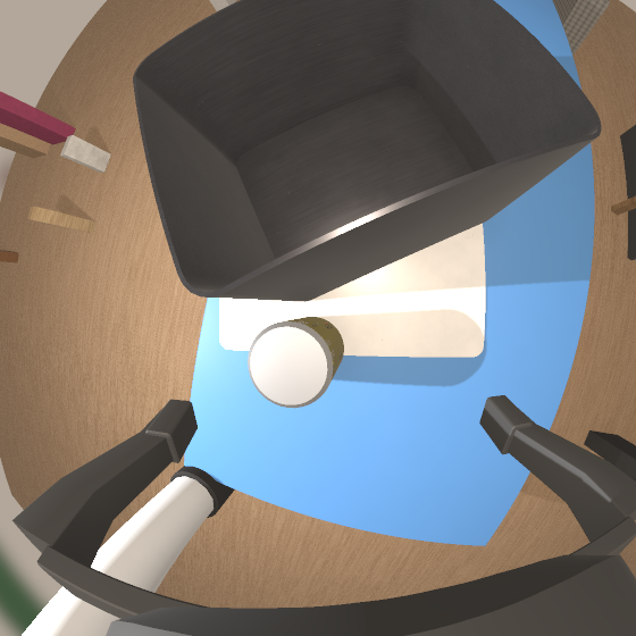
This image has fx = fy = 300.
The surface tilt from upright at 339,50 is 0°.
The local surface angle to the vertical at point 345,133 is 90°.
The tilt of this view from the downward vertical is 10°.
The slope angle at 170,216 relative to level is 89°.
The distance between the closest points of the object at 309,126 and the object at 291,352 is 2 cm.
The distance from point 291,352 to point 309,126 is 29 cm.
